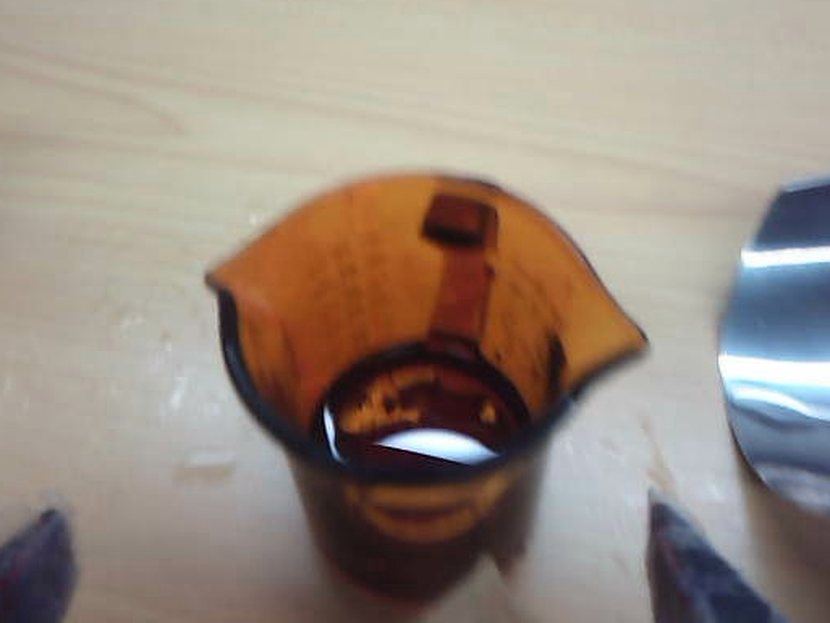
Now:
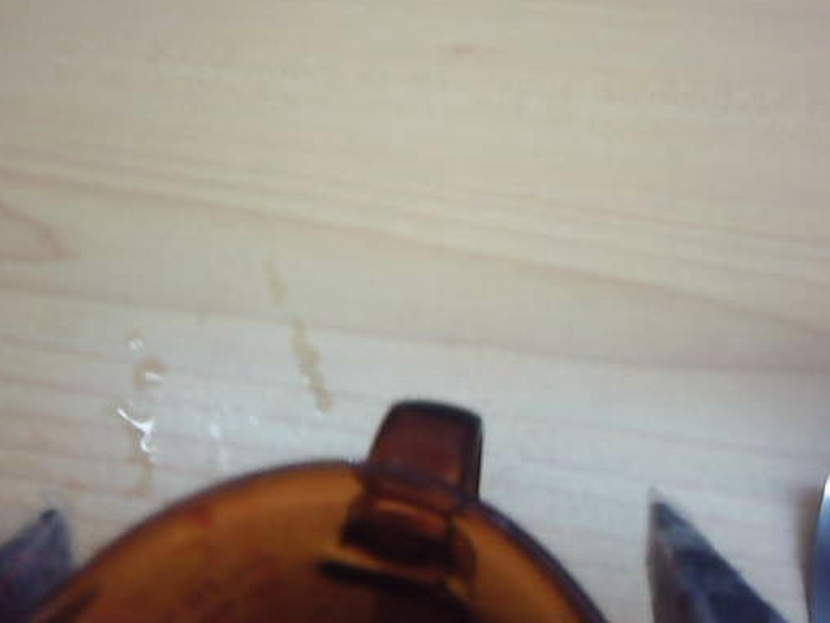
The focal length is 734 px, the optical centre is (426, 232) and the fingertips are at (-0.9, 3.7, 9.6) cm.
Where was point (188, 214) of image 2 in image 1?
[273, 107]
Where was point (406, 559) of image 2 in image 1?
[460, 241]
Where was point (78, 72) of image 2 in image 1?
[173, 3]
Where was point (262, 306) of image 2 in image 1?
[335, 168]
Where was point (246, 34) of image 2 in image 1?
out of view
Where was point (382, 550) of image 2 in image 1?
[446, 237]
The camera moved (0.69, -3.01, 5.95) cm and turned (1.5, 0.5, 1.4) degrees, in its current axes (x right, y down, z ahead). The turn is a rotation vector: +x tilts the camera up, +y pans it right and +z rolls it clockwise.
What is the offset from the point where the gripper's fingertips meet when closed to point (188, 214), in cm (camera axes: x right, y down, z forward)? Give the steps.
In image 1: (273, 107)
Lens distortion: small
Without the rotation = (273, 107) rotated by (-1.5, -0.5, -1.4) degrees = (264, 130)
Disparity in y = 130 - 214 = -84 px
Pixels from centre = 130 - 232 = -102 px
Depth = (focal length × move down - pixels from centre × move ahead) / disparity = (734 × (-3.01) - (-102) × 5.95) / (-84) = (-2209.34 - (-606.9)) / (-84) = -1602.44 / (-84) = 19.1 cm
Right of the camera = (x - centre x) × depth / focal length = (188 - 426) × 19.1 / 734 = -6.2 cm
Down from the camera = (y - centre y) × depth / focal length = (214 - 232) × 19.1 / 734 = -0.5 cm
From the fingertips = (right, down, depth) - fingertips = (-6.2, -0.5, 19.1) - (-0.9, 3.7, 9.6) = (-5.3, -4.2, 9.5) cm
Between the fingers? no
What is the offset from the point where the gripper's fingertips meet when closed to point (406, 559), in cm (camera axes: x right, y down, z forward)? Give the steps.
In image 1: (460, 241)
Lens distortion: small
Without the rotation = (460, 241) rotated by (-1.5, -0.5, -1.4) degrees = (454, 259)
Disparity in y = 259 - 559 = -300 px
Pixels from centre = 259 - 232 = 27 px
Depth = (focal length × move down - pixels from centre × move ahead) / disparity = (734 × (-3.01) - 27 × 5.95) / (-300) = (-2209.34 - 160.65) / (-300) = -2369.99 / (-300) = 7.9 cm
Right of the camera = (x - centre x) × depth / focal length = (406 - 426) × 7.9 / 734 = -0.2 cm
Down from the camera = (y - centre y) × depth / focal length = (559 - 232) × 7.9 / 734 = 3.5 cm
From the fingertips = (right, down, depth) - fingertips = (-0.2, 3.5, 7.9) - (-0.9, 3.7, 9.6) = (0.7, -0.2, -1.7) cm
Between the fingers? maybe
